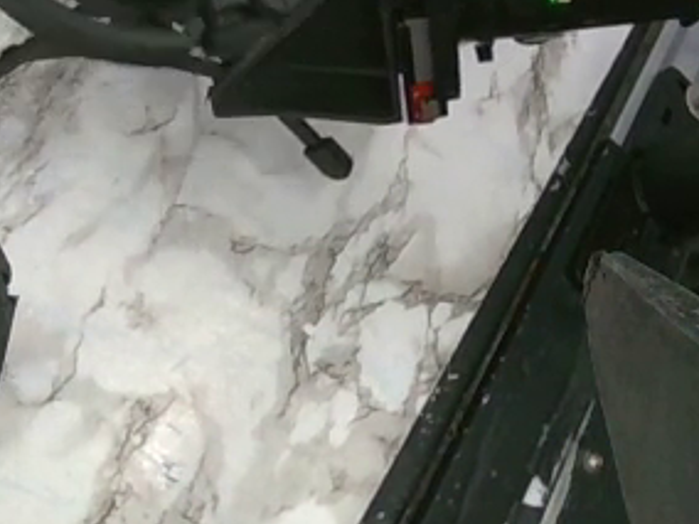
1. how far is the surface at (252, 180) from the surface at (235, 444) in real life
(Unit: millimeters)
Somewhere around 123 mm.
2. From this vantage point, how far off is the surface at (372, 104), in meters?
That's 0.379 m.
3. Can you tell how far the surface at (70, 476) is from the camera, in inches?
That's 15.4 in.
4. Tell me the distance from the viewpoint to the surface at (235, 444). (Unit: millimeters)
That's 432 mm.
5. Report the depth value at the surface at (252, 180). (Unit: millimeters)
466 mm, roughly.
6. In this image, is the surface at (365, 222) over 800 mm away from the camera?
no
